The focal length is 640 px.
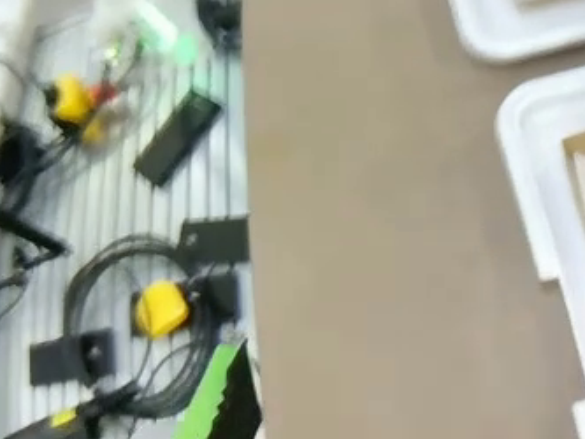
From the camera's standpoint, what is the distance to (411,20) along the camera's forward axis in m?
0.63

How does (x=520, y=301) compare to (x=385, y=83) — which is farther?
(x=385, y=83)

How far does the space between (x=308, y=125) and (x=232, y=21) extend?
36.4 cm

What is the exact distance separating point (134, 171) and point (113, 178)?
0.06 metres

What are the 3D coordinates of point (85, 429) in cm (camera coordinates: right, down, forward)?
(-25.7, 25.3, 72.3)

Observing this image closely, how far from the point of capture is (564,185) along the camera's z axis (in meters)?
0.50

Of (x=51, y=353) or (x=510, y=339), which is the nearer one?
(x=510, y=339)

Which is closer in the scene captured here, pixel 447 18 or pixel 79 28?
pixel 447 18

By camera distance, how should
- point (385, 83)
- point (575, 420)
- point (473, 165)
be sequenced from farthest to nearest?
point (385, 83)
point (473, 165)
point (575, 420)

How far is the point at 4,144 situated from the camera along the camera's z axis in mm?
965

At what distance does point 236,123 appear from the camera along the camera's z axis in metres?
0.86

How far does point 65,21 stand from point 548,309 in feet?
3.25

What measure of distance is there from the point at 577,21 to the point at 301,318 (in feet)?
1.23

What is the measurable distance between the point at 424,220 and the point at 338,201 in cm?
8.5

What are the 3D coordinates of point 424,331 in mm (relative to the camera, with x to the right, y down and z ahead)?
(106, 92, 510)

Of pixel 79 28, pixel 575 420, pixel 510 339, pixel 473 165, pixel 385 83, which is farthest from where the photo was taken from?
pixel 79 28

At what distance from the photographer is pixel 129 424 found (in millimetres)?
738

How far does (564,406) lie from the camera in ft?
1.45

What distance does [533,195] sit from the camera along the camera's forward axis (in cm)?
49.0

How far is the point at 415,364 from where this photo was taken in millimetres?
502

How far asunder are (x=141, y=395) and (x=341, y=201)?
1.198ft

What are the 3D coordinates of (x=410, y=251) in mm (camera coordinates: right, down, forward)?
(100, 28, 539)

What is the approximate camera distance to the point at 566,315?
466 mm
